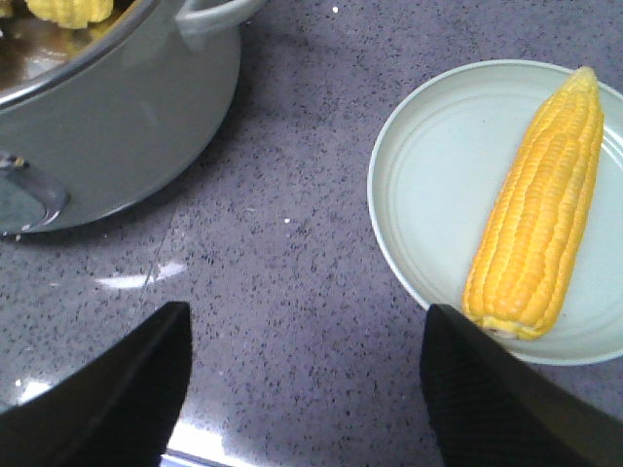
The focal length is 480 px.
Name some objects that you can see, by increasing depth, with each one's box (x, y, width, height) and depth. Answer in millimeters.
gray pot: [0, 0, 264, 234]; 223 mm
yellow corn cob: [462, 67, 142, 273]; 247 mm
light green plate: [368, 60, 255, 305]; 319 mm

